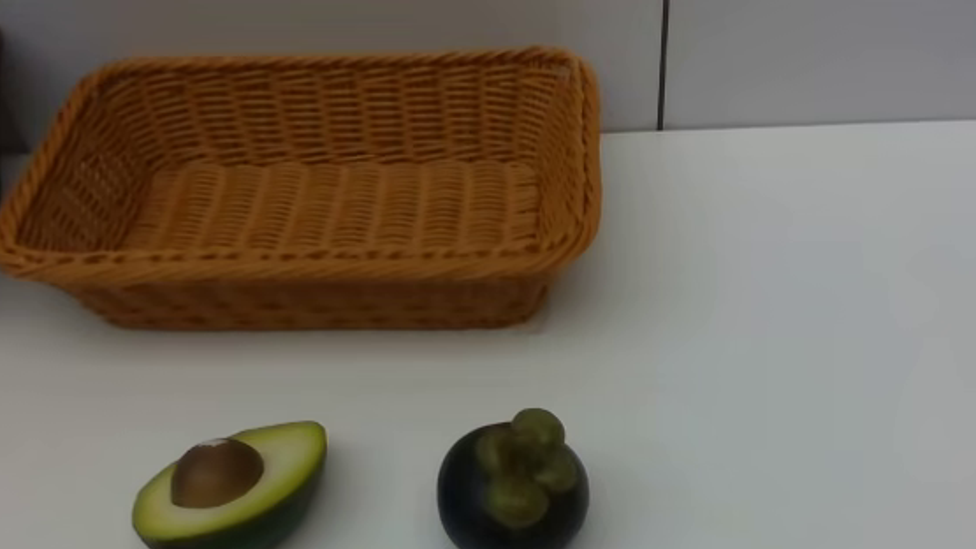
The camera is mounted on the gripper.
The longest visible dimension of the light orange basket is 30.2 cm.
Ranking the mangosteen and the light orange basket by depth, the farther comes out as the light orange basket.
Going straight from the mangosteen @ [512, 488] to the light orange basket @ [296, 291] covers 18.4 cm.
